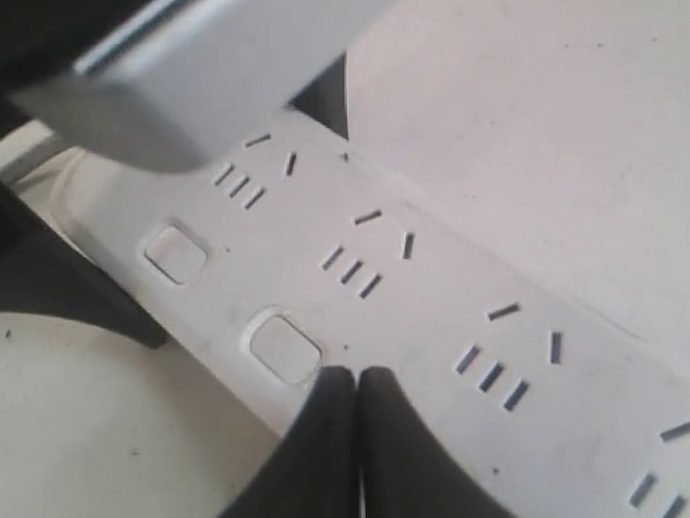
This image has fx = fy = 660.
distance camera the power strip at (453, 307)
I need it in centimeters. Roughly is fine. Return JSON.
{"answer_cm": 14}
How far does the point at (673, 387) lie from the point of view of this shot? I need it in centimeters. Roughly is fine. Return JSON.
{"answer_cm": 12}
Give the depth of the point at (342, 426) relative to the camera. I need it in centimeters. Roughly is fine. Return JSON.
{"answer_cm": 10}
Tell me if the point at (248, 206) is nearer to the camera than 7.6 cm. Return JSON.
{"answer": false}
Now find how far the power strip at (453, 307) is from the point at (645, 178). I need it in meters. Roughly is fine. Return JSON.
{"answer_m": 0.08}
